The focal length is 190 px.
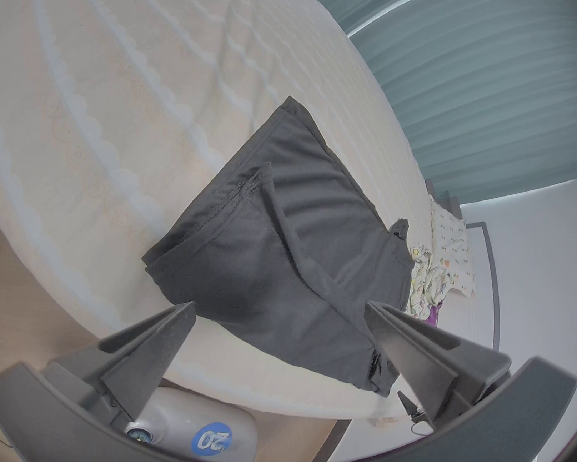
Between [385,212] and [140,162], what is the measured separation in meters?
0.499

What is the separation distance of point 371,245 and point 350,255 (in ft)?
0.268

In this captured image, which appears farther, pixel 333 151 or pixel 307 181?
pixel 333 151

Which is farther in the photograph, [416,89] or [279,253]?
[416,89]

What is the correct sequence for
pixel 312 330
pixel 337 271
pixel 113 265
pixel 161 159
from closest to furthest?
pixel 113 265 → pixel 161 159 → pixel 312 330 → pixel 337 271

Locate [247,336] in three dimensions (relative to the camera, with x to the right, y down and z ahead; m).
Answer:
(-0.036, 0.095, 0.154)

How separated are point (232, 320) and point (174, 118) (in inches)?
7.36

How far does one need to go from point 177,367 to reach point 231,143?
0.699 ft

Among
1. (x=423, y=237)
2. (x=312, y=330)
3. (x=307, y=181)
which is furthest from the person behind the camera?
(x=423, y=237)

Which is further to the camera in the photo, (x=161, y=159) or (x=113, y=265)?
(x=161, y=159)

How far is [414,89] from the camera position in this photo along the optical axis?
982 mm

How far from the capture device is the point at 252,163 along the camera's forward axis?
18.1 centimetres

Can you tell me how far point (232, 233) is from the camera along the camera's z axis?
158 millimetres

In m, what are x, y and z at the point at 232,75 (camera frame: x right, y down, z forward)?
(-0.068, -0.194, 0.179)

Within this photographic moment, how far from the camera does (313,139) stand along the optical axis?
257mm

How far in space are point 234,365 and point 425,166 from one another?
6.374ft

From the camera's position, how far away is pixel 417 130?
121.3 centimetres

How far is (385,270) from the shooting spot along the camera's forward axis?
1.305 ft

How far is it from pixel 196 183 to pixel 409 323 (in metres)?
0.173

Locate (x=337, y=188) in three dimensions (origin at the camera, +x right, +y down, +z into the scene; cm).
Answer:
(7.9, -6.7, 28.7)

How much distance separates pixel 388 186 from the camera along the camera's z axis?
50.6cm

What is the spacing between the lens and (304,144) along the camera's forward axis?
0.242 metres

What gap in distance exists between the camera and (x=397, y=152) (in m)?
0.711
